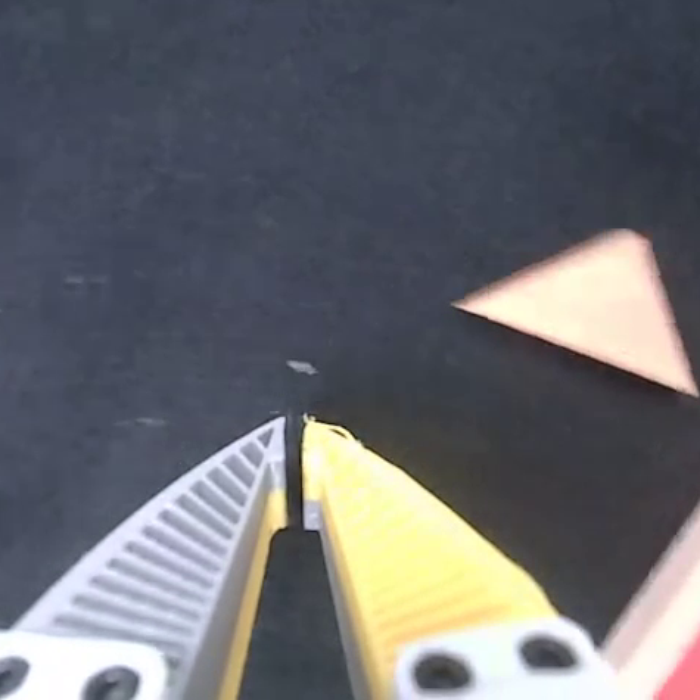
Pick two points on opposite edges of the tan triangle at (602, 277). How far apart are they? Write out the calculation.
True size ≈ 2.5 cm
Edge pixels: (575, 351), (621, 230)
Size in pixels = √((621 − 575)² + (351 − 230)²) = 129 px
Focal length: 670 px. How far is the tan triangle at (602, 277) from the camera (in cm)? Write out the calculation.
Distance = focal length × true size / size in pixels = 670 × 2.5 / 129 = 13.0 cm
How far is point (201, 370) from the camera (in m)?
0.129
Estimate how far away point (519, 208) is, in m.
0.129
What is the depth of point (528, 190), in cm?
12.8
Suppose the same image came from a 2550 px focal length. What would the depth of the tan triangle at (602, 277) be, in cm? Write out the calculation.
Distance = focal length × true size / size in pixels = 2550 × 2.5 / 129 = 49.4 cm
